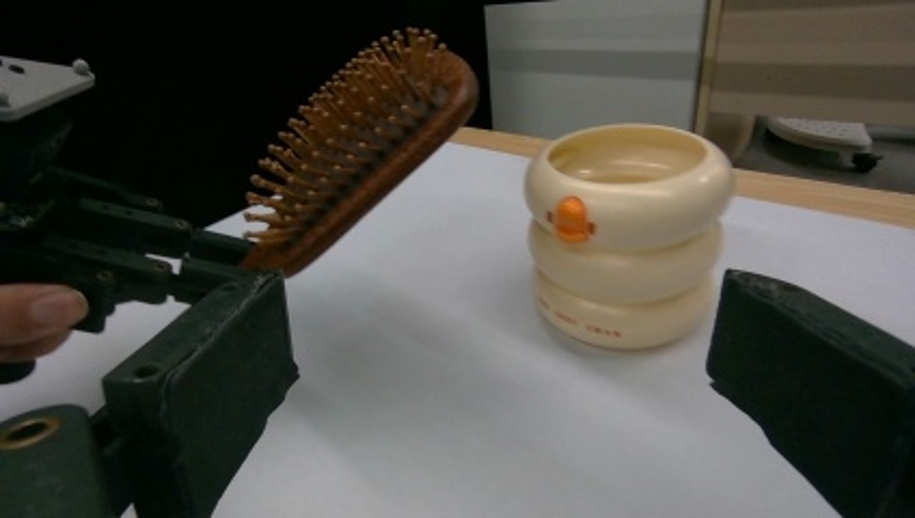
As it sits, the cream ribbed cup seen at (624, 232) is 9.8 centimetres tall.
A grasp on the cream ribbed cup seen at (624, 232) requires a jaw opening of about 9.7 centimetres.
